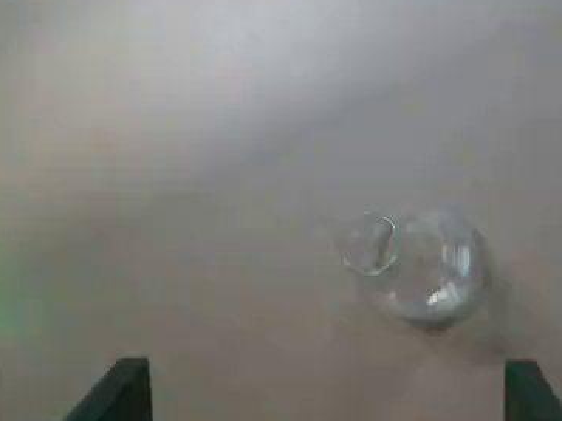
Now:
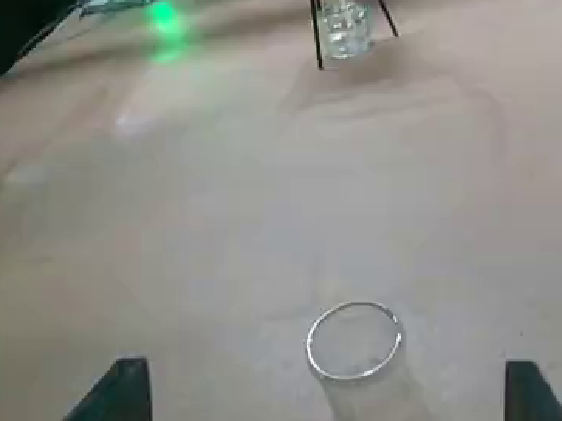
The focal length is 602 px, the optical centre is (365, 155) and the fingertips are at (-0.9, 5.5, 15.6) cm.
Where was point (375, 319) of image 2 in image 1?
[373, 229]
